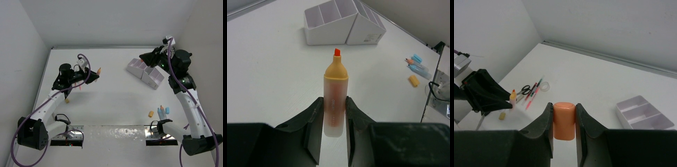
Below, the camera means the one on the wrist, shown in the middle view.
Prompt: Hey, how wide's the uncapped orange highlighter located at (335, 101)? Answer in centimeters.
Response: 2.3 cm

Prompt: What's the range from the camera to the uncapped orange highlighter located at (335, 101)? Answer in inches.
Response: 5.3 in

